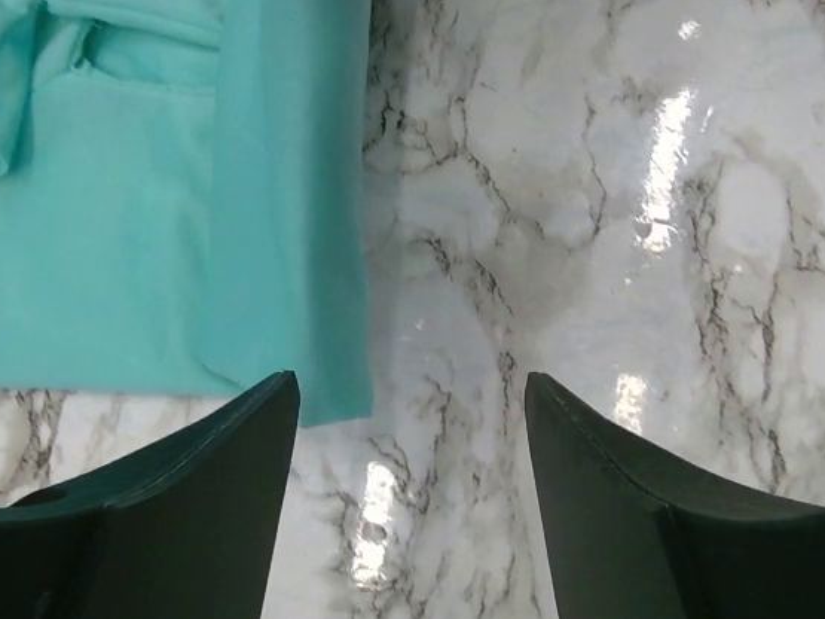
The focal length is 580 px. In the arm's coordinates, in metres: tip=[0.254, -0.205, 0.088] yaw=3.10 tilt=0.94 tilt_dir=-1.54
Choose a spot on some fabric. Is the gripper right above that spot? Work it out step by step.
Fabric: pixel (158, 104)
Where the gripper would land: (434, 375)
Gap right in the image ≈ -0.106 m
Gap up in the image ≈ 0.105 m
Image right, in the arm's axes = (cos(yaw), sin(yaw)) = (cos(3.10), sin(3.10)) = (-0.999, 0.042)
Image up, in the arm's axes = (-sin(yaw), cos(yaw)) = (-0.042, -0.999)
Move = gap right * image right + gap up * image up = -0.106 * (-0.999, 0.042) + 0.105 * (-0.042, -0.999) = (0.101, -0.109) m
Goal = tip + move = (0.254, -0.205) + (0.101, -0.109) = (0.355, -0.314) m
Length of the move = sqrt(0.101^2 + (-0.109)^2) = 0.149 m
Lined up (within 0.02 m)? 0.149 >= 0.02, so no
